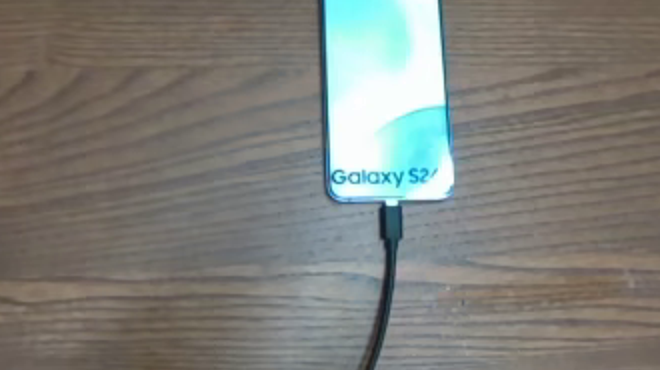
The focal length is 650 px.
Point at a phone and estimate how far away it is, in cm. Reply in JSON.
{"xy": [389, 139], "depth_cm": 38.8}
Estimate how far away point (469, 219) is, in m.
0.392
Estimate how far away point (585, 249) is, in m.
0.398
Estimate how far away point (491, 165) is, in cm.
40.1
